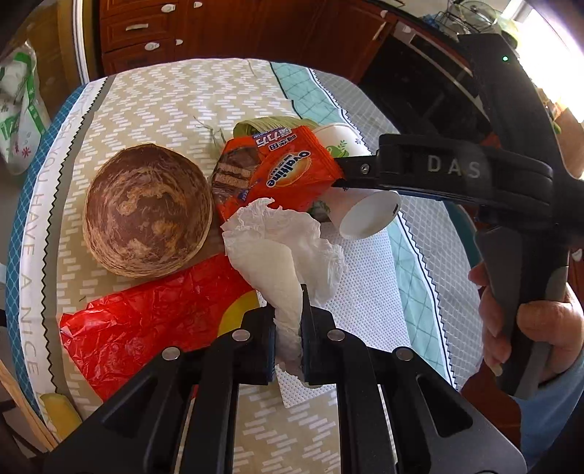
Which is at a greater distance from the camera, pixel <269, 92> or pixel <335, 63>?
pixel <335, 63>
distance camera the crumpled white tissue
~10.7 centimeters
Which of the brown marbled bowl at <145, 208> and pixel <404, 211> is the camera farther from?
pixel <404, 211>
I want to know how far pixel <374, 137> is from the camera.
~30.4 centimeters
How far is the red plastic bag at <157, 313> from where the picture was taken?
~12.0 centimeters
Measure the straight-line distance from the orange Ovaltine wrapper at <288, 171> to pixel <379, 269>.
~13.2 centimeters
